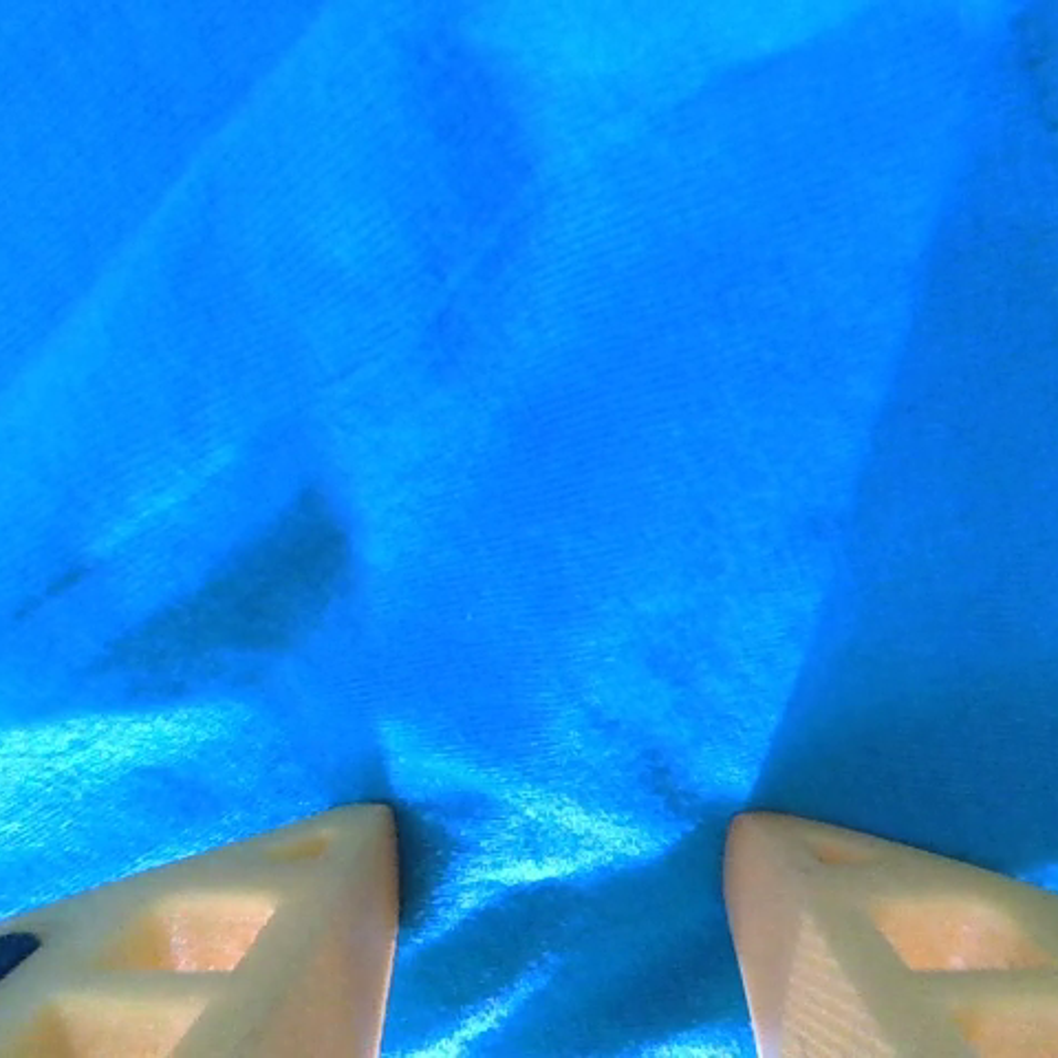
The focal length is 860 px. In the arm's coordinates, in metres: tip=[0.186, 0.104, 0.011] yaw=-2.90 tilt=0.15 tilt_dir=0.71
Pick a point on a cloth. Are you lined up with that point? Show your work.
Cloth: pixel (574, 430)
Going straight down, the gripper lands at: (570, 845)
Offset right in the picture ~ 0.001 m
Offset up in the picture ~ 0.049 m
Picture right, in the arm's axes = (cos(yaw), sin(yaw)) = (cos(-2.90), sin(-2.90)) = (-0.971, -0.239)
Picture up, in the arm's axes = (-sin(yaw), cos(yaw)) = (0.239, -0.971)
Move = offset right * picture right + offset up * picture up = 0.001 * (-0.971, -0.239) + 0.049 * (0.239, -0.971) = (0.011, -0.048) m
Target = tip + move = (0.186, 0.104) + (0.011, -0.048) = (0.197, 0.056) m
Length of the move = sqrt(0.011**2 + (-0.048)**2) = 0.049 m
Lined up (within 0.02 m)? 0.049 >= 0.02, so no
